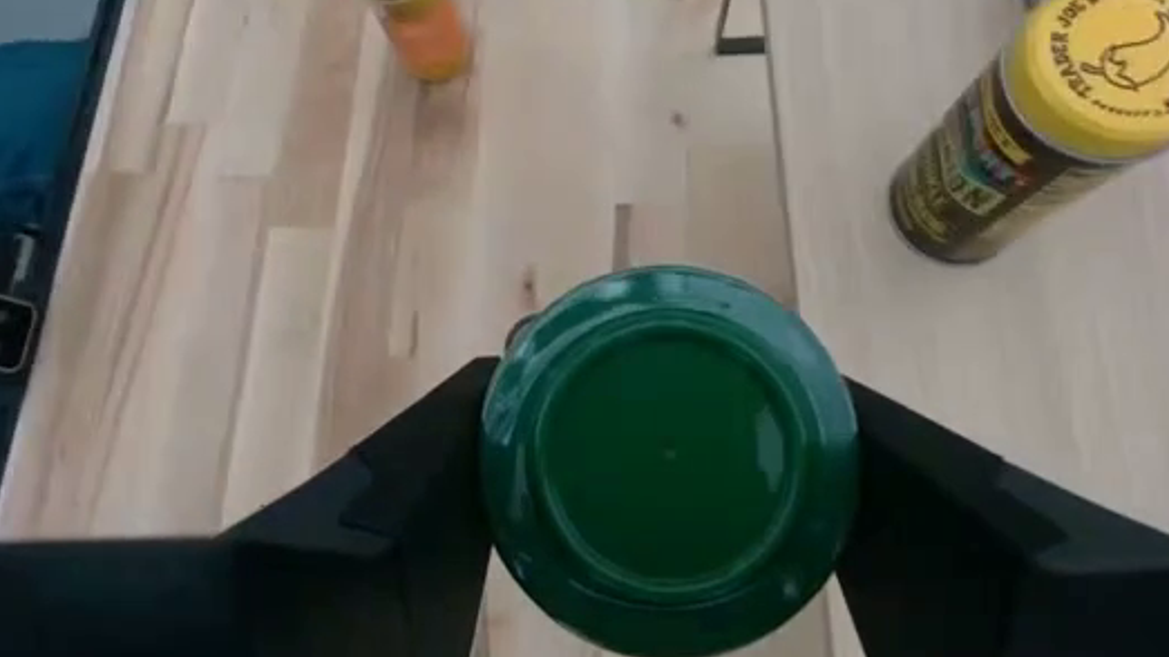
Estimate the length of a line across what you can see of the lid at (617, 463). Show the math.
Physical size ≈ 4.4 cm
Edge pixels: (481, 463), (857, 463)
Size in pixels = 857 − 481 = 376 px
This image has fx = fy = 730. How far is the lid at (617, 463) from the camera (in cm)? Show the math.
Depth = focal length × physical size ÷ size in pixels = 730 × 4.4 ÷ 376 = 8.5 cm
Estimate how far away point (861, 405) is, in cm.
9.0
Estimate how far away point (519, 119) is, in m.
0.477
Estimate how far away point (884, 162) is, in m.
0.293
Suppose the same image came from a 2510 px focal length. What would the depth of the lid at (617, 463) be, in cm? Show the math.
Depth = focal length × physical size ÷ size in pixels = 2510 × 4.4 ÷ 376 = 29.4 cm
